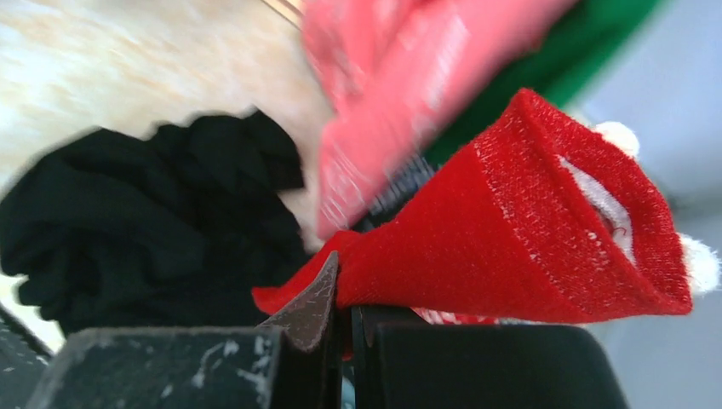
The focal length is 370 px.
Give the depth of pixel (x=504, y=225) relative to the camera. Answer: About 7.1 centimetres from the camera.
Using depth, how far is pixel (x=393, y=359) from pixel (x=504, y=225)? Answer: Around 4.6 centimetres.
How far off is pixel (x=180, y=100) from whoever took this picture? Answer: Around 43.4 centimetres.
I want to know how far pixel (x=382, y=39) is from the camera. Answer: Approximately 28.0 centimetres.
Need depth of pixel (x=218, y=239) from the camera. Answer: Maybe 34.1 centimetres.
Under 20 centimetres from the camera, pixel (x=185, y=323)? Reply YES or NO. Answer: NO
